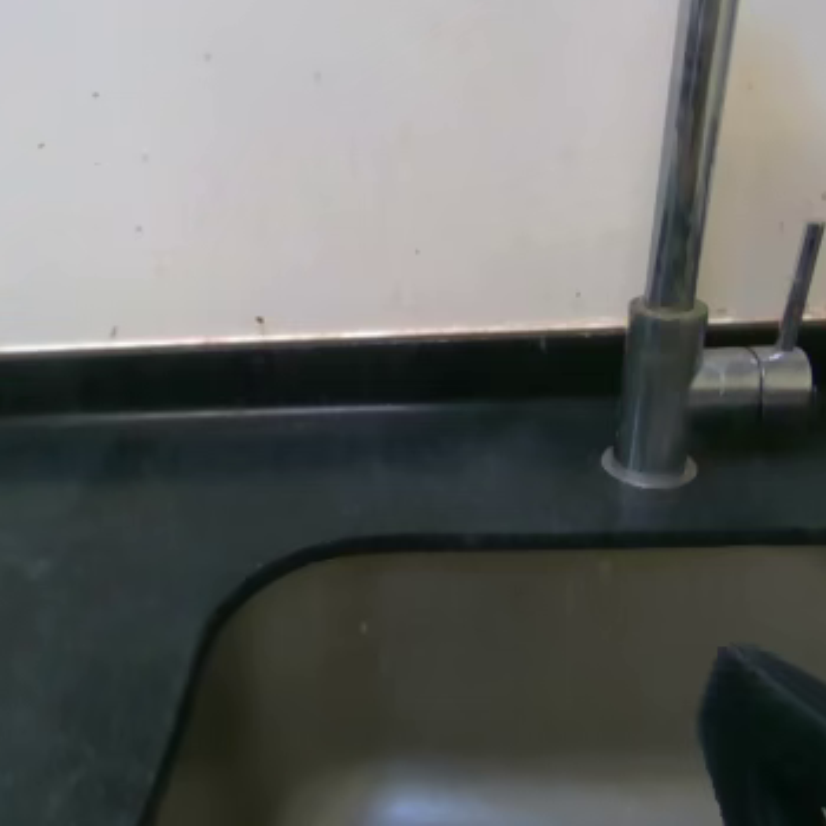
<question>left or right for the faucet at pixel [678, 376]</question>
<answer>right</answer>
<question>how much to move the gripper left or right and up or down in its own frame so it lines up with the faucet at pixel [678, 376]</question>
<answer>right 6.3 in; down 3.5 in</answer>
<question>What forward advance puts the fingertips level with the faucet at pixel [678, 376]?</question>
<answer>10.4 in</answer>
